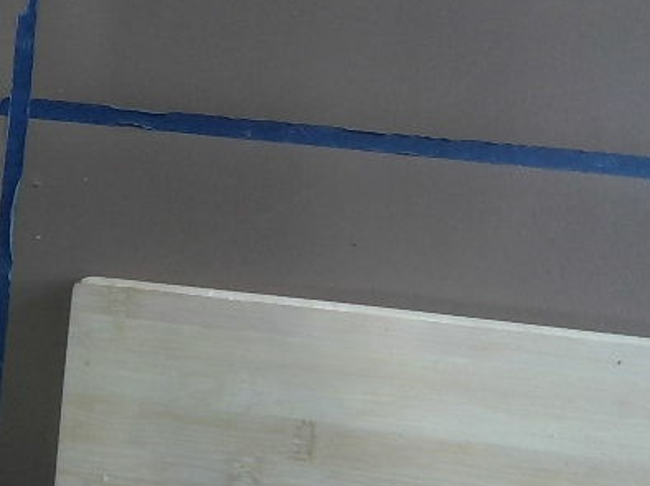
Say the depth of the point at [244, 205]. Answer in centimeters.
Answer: 37.0 cm.
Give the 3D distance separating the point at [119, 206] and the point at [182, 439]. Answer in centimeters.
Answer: 11.6 cm.
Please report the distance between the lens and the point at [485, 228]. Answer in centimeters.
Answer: 37.1 cm.
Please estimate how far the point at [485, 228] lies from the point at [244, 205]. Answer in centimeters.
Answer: 11.6 cm.
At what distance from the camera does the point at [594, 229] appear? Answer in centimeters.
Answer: 37.1 cm.
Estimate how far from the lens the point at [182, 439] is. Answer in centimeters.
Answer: 36.3 cm.
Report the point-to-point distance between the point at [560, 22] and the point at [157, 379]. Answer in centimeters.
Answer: 25.4 cm.
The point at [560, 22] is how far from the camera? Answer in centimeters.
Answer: 36.2 cm.
